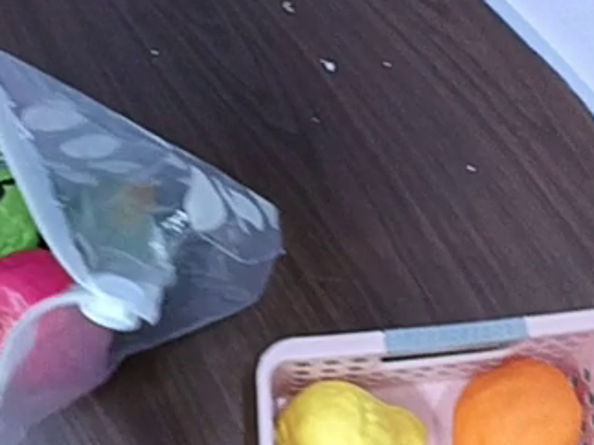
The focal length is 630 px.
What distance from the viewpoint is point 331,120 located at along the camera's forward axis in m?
0.467

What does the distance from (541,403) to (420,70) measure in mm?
288

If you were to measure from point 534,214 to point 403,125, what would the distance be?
11.9 cm

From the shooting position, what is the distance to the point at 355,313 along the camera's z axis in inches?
15.88

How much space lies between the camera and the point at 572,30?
49.7 centimetres

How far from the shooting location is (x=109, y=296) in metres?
0.163

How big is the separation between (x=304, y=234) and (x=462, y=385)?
14.6cm

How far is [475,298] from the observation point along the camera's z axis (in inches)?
16.24

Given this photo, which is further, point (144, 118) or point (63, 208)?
point (144, 118)

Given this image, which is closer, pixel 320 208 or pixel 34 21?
pixel 320 208

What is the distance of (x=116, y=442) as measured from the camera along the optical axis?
0.358 metres

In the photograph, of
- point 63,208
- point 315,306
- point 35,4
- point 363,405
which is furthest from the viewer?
point 35,4

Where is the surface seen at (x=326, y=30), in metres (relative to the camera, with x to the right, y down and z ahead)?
(0.026, -0.161, 0.507)

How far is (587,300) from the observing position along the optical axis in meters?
0.416

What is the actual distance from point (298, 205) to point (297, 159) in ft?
0.122

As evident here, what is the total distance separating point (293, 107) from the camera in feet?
1.543

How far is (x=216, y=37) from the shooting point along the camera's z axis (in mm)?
496

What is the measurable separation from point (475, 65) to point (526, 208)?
135 millimetres

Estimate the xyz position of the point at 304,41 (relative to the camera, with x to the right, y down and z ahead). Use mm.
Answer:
(7, -149, 500)

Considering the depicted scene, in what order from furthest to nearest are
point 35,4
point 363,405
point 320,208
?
point 35,4 > point 320,208 > point 363,405

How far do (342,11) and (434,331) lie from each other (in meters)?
0.314

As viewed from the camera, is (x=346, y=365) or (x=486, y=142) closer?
(x=346, y=365)

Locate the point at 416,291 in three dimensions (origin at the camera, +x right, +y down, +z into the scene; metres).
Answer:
(0.080, 0.046, 0.412)
